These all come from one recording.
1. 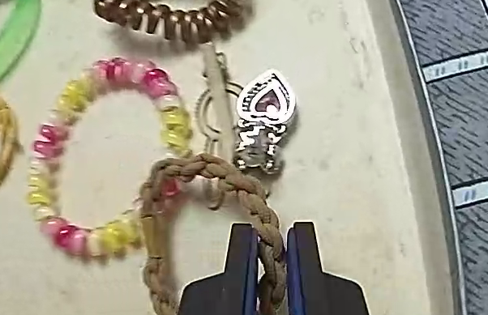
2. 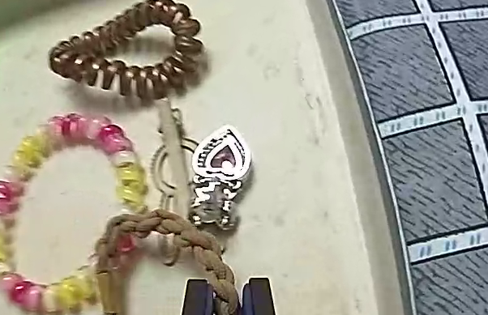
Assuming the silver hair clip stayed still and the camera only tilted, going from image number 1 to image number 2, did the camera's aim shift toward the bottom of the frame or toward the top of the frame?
Toward the top of the frame.

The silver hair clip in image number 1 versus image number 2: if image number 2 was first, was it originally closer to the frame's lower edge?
Yes.

